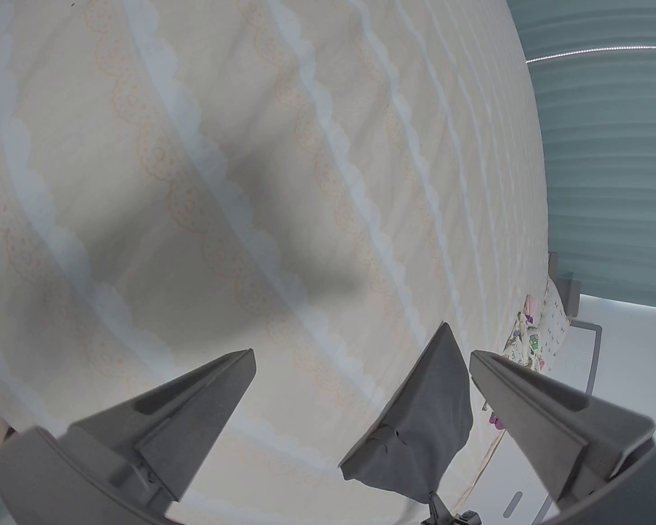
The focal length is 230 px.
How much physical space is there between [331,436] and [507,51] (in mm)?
853

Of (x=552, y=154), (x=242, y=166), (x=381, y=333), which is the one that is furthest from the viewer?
(x=552, y=154)

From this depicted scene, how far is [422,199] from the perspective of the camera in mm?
195

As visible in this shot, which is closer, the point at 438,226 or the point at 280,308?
the point at 280,308

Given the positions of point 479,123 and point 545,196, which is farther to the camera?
point 545,196

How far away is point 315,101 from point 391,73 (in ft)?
0.280

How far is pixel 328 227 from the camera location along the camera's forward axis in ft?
0.477

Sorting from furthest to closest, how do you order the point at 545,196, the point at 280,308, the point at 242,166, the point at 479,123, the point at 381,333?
the point at 545,196, the point at 479,123, the point at 381,333, the point at 280,308, the point at 242,166

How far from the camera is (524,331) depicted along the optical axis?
0.524 metres

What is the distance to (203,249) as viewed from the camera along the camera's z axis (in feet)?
0.352

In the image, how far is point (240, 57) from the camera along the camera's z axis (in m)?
0.094

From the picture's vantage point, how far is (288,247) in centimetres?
13.3

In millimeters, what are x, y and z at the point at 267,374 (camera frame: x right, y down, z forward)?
(-38, 68, 137)

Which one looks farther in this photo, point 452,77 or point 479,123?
point 479,123

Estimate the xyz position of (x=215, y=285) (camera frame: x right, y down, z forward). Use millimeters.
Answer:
(-56, 12, 114)

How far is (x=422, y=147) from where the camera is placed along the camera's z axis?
0.185m

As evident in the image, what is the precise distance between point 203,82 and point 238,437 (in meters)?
0.200

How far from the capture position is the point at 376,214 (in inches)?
6.56

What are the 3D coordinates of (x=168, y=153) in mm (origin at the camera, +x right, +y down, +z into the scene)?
(-73, -47, 89)

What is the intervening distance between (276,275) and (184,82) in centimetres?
10.9

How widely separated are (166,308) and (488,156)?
405 millimetres

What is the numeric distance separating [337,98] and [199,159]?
93 millimetres

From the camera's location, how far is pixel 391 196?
17.2 cm
